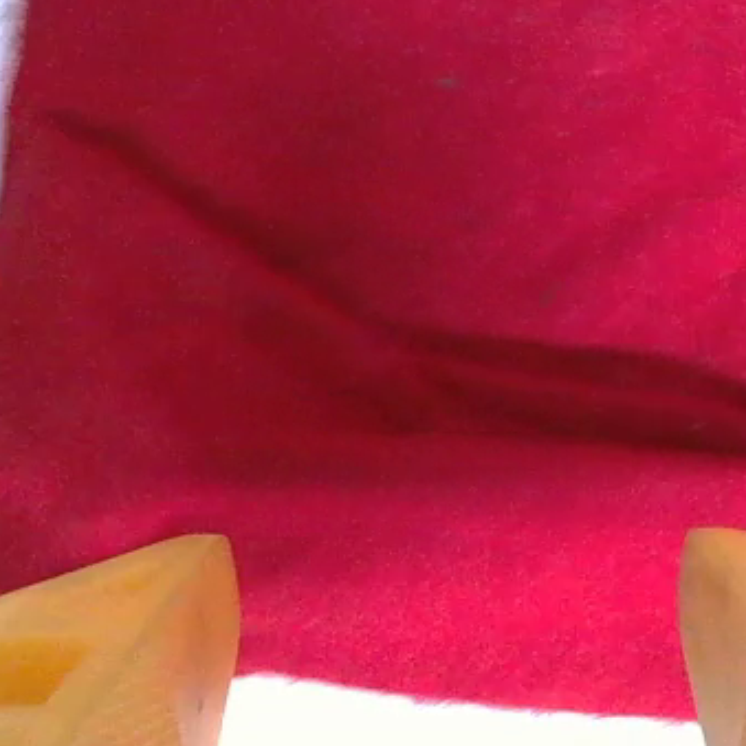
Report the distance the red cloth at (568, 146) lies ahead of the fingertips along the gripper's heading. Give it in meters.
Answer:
The approach depth from the fingertips to the red cloth at (568, 146) is about 0.102 meters.
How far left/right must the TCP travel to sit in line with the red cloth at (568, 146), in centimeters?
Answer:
The left/right gap between the gripper fingers and the red cloth at (568, 146) measures 2.4 centimeters to the right.
